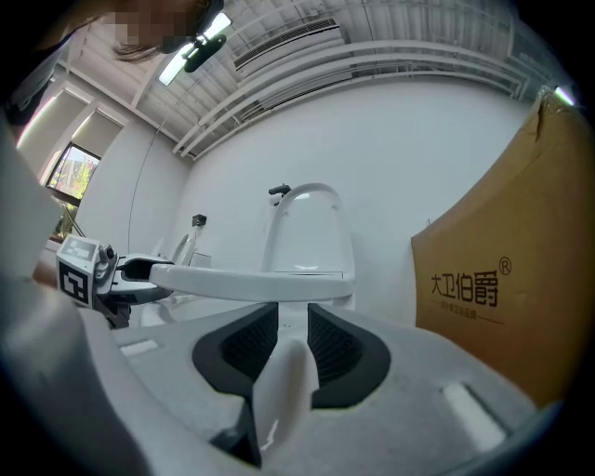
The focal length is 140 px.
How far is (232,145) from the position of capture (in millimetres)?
1702

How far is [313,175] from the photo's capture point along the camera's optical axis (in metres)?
1.01

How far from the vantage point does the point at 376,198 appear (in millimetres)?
779

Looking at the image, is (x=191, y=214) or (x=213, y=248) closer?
(x=213, y=248)

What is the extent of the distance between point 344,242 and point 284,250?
0.27 meters

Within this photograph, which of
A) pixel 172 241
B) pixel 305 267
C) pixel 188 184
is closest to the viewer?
pixel 305 267

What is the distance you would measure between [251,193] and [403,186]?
1.20 meters

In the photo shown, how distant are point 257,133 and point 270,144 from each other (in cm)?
44.2

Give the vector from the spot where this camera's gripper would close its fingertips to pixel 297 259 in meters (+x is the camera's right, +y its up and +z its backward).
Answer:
(0.015, -0.044, -0.492)

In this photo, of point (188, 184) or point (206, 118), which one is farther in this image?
point (188, 184)

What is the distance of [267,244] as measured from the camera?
0.63m

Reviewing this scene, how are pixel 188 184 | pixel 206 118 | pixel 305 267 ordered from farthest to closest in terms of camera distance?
pixel 188 184 > pixel 206 118 > pixel 305 267

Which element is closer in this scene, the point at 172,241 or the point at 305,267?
the point at 305,267

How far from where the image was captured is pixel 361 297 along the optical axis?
0.69 metres

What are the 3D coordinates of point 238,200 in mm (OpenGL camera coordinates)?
(-557, 357, -1285)

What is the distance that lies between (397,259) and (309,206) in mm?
554

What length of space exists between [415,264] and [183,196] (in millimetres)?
3018

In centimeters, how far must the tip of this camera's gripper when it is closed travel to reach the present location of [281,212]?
66.6

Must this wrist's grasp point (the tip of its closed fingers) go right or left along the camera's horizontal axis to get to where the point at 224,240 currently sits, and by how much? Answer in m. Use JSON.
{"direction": "left", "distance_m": 0.656}

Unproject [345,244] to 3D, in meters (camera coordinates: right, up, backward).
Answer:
(0.192, -0.026, -0.533)

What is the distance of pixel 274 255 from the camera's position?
24.04 inches

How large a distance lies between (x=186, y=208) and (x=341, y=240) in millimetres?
2268

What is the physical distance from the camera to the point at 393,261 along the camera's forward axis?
66.3 cm

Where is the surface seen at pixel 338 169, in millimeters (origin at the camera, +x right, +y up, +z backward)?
(307, 486, -934)

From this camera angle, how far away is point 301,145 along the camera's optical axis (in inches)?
45.15

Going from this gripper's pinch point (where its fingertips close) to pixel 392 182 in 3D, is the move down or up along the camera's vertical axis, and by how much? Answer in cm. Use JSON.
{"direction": "up", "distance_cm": 39.8}

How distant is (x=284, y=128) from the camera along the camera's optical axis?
52.41 inches
